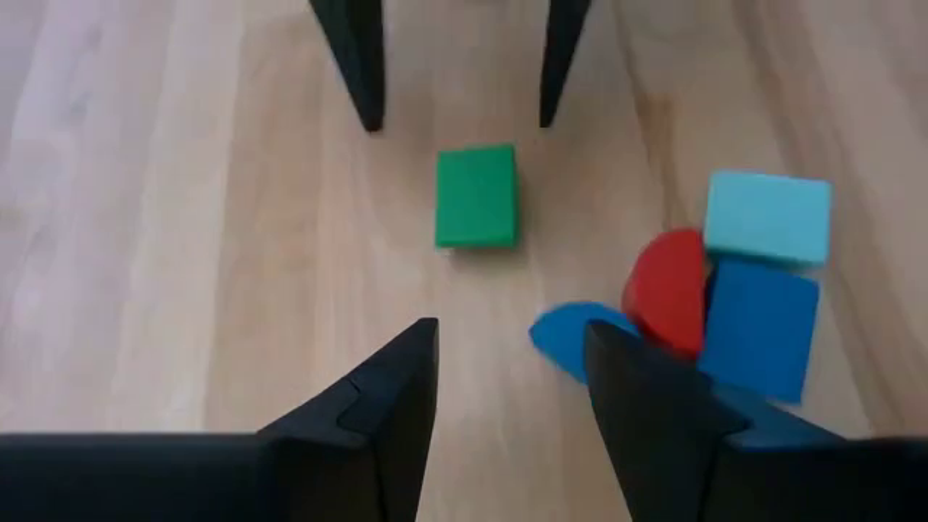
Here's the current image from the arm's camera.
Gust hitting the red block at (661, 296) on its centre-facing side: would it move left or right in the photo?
Right.

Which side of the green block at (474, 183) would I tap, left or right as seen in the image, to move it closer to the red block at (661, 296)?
Left.

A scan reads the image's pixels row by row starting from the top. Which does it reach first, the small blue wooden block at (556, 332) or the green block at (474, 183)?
The green block.

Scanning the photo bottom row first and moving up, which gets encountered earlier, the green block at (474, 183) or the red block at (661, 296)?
The red block.

